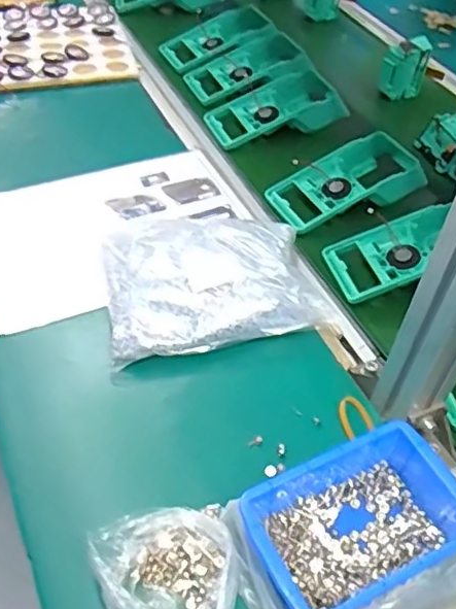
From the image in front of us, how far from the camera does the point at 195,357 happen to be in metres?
0.550

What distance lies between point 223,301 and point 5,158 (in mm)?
433

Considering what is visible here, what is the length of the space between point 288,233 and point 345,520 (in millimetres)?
325

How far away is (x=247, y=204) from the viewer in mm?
734

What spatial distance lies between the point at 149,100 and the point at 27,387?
0.504m

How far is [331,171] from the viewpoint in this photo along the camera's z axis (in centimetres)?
75.4

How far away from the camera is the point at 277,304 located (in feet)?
1.842

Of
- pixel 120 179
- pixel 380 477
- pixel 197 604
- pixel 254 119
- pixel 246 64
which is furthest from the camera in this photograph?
pixel 246 64

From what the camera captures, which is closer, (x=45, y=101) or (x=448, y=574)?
(x=448, y=574)

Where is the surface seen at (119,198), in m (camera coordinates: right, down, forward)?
(-0.127, -0.124, 0.710)

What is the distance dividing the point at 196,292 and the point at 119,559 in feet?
0.796

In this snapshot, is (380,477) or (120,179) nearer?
(380,477)

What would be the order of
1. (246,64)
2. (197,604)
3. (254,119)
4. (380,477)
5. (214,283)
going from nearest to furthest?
(197,604) < (380,477) < (214,283) < (254,119) < (246,64)

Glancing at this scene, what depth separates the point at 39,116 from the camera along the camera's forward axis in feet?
2.791

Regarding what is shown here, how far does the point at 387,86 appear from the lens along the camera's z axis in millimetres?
910

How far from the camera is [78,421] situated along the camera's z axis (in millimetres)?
522

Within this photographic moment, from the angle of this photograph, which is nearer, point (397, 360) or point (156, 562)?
point (156, 562)

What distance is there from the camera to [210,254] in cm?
58.5

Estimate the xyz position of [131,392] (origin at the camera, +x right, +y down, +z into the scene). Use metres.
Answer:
(-0.087, 0.079, 0.537)

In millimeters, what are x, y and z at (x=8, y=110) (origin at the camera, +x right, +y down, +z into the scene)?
(-307, -270, 850)

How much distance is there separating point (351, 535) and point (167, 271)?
28.6 cm

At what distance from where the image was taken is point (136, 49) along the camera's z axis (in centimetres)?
95.2

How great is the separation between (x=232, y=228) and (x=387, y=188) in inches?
8.78
